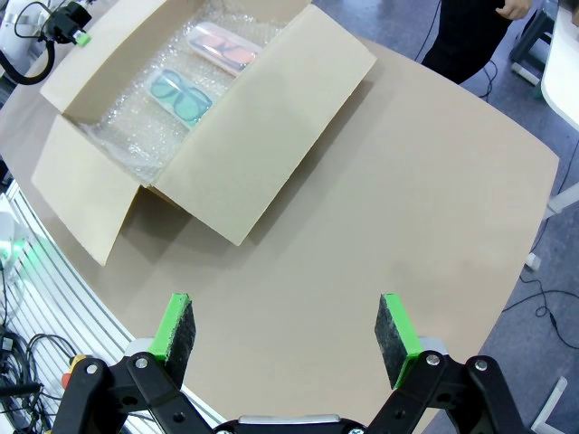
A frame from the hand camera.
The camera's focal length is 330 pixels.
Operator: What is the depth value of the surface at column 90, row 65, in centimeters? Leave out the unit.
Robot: 44.3
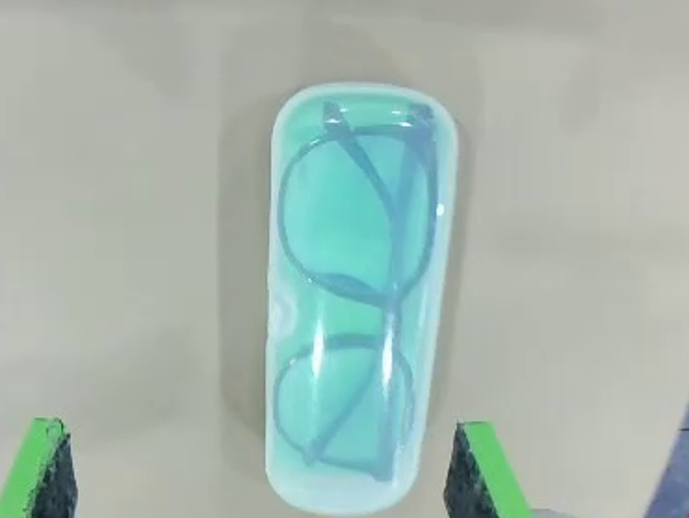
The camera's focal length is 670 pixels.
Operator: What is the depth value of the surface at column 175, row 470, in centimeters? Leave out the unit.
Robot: 27.2
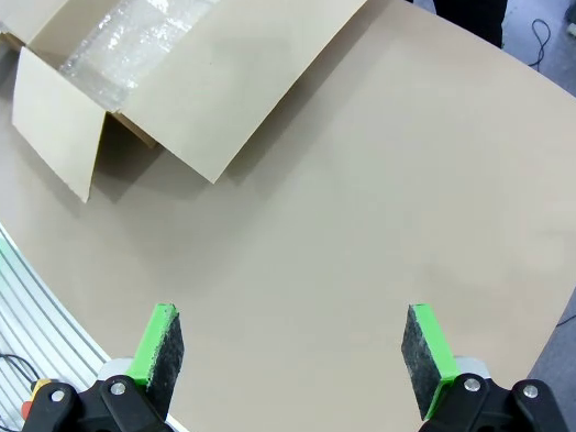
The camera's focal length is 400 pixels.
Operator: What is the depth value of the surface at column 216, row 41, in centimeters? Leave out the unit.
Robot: 37.4
